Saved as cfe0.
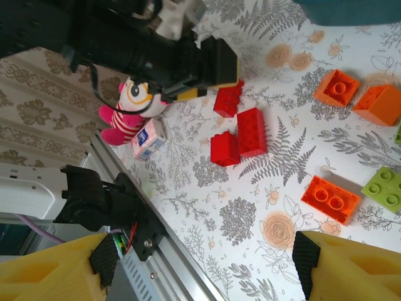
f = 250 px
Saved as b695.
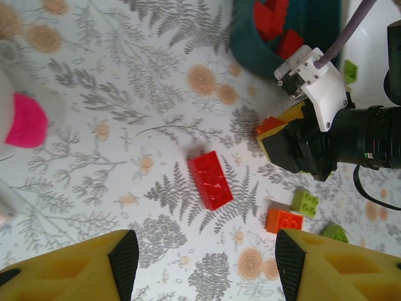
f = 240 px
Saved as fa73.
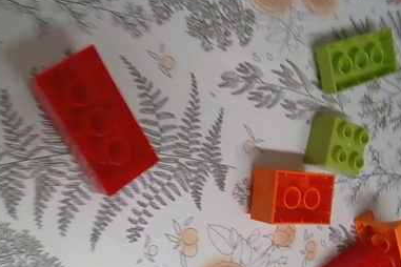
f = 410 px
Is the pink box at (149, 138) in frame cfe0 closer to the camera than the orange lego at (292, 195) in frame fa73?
no
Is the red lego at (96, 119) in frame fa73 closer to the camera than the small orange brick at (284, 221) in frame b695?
yes
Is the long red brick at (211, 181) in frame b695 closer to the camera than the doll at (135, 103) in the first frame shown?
yes
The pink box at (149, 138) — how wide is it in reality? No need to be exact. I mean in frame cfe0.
approximately 5 cm
